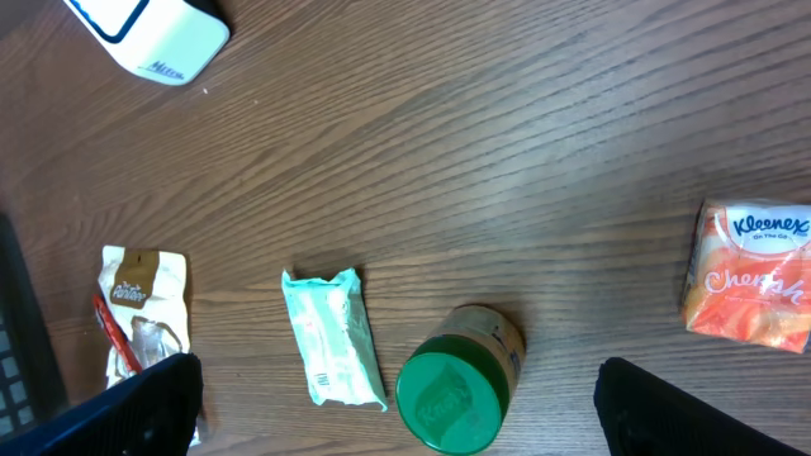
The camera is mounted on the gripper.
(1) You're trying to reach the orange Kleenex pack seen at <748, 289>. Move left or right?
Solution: That's right.
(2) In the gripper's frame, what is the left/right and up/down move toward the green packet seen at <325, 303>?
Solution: In the tool frame, pointing the fingers straight at the green packet seen at <325, 303> calls for a shift of 64 millimetres left and 124 millimetres down.
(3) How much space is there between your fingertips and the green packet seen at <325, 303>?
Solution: Around 248 millimetres, I'd say.
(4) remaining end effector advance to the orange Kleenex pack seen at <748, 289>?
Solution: Estimated 109 millimetres.
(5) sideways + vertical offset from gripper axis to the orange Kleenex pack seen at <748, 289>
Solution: The gripper should go 180 millimetres right and 47 millimetres down.
